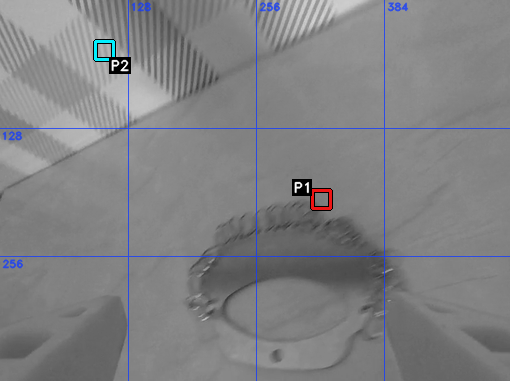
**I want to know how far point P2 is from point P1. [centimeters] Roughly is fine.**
approx. 36 cm

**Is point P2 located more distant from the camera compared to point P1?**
yep

